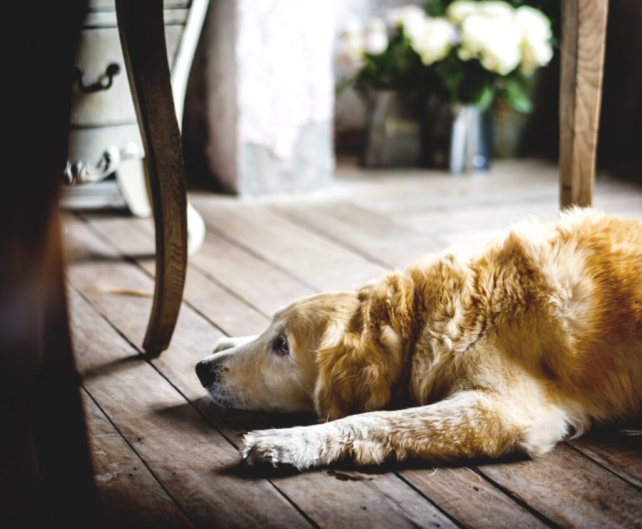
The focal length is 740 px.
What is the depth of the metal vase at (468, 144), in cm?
405.5
